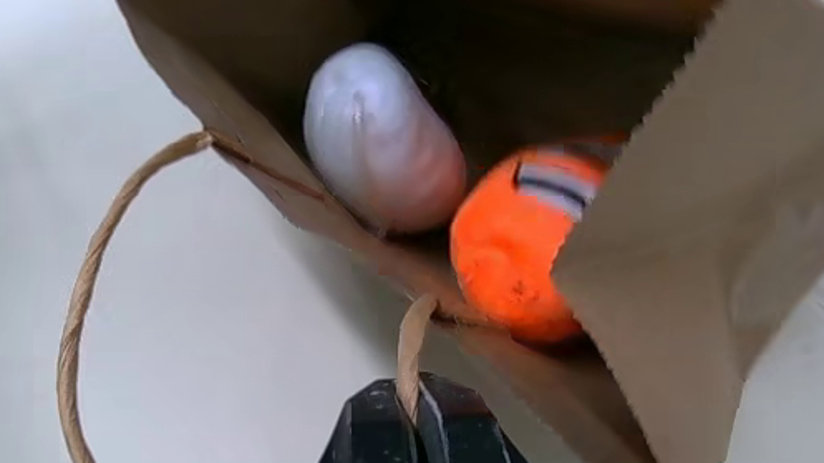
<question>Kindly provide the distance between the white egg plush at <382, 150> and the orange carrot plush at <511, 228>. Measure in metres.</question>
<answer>I get 0.046 metres.</answer>
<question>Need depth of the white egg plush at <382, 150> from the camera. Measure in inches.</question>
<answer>Looks like 7.8 inches.</answer>
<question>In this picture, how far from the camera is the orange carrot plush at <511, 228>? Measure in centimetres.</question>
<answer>18.0 centimetres.</answer>
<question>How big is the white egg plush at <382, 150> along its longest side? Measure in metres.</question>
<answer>Approximately 0.063 metres.</answer>
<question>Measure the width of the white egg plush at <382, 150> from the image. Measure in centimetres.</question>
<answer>Somewhere near 4.0 centimetres.</answer>
